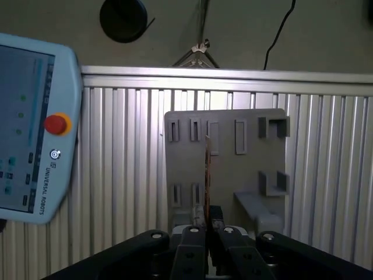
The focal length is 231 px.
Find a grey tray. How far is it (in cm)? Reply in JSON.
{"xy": [227, 175], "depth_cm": 39.8}
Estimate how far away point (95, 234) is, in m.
0.41
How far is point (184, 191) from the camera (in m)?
0.40
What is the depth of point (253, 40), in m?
1.17
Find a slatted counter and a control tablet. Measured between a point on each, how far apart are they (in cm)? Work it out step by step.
Slatted counter: at (129, 145), depth ≈ 40.0 cm
Control tablet: at (29, 123), depth ≈ 36.7 cm
Offset across the image ≈ 15.8 cm
Depth offset = 40.0 − 36.7 = 3.3 cm
Distance = √(offset across the image² + depth offset²) = √(15.8² + 3.3²) = 16.1 cm
